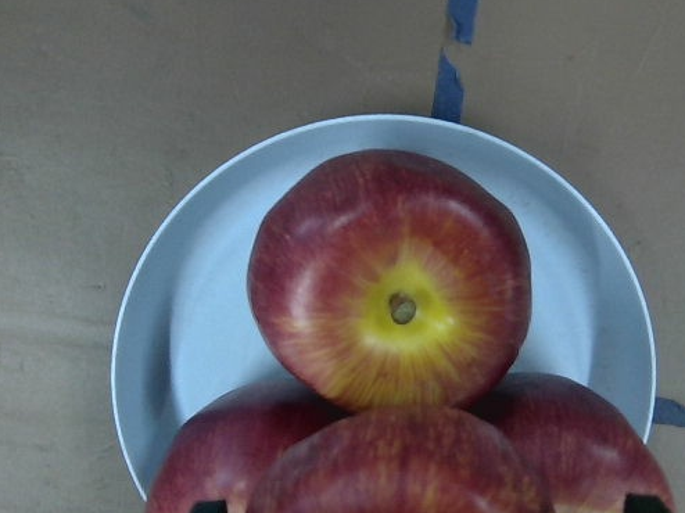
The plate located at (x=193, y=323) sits 0.23 meters from the camera.
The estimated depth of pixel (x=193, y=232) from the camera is 0.22 meters.
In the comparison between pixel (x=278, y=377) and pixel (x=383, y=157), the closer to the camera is pixel (x=383, y=157).
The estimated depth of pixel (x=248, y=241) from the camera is 0.22 meters.
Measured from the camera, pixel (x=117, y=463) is 0.24 meters away.
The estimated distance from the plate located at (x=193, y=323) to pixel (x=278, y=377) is 0.03 meters.
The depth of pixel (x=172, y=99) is 0.22 meters.
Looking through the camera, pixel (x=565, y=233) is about 0.21 meters away.
